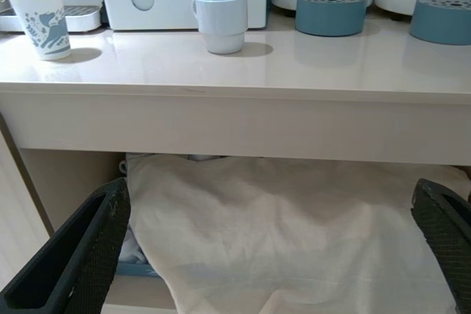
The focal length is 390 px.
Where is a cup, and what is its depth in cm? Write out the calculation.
Pixel: (223, 39)
Edge pixels: (198, 23), (247, 21)
Size in pixels = √((247 - 198)² + (23 - 21)²) = 49 px
Actual size ≈ 7.2 cm
Distance from the camera = focal length · actual size / size in pixels = 390 · 7.2 / 49 = 57.3 cm
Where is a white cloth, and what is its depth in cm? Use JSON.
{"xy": [285, 248], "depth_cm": 76.8}
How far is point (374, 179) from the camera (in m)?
0.784
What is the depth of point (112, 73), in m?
0.523
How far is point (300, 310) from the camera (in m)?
0.781
